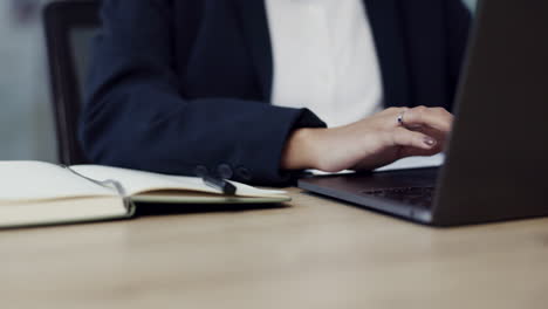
the black pen @ (x=214, y=182) grip opening = 1.1 centimetres
depth reading for the black pen @ (x=214, y=182) = 113.6 centimetres
